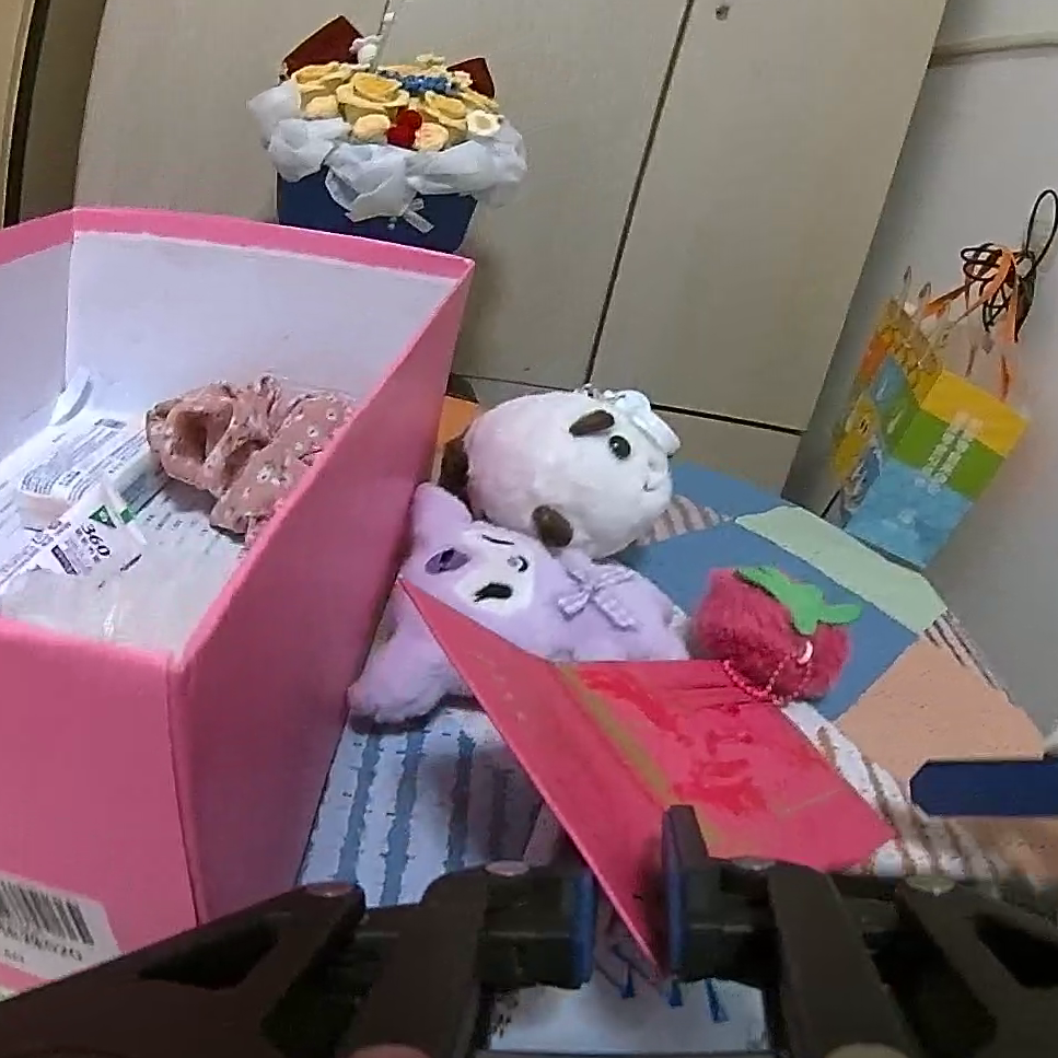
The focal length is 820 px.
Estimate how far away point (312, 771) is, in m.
0.19
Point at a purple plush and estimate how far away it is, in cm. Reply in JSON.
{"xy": [550, 603], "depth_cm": 26.2}
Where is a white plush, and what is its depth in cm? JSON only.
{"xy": [605, 479], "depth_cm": 30.3}
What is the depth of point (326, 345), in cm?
32.5
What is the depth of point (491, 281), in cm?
94.1
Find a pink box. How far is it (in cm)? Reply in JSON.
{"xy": [137, 795], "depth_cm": 9.3}
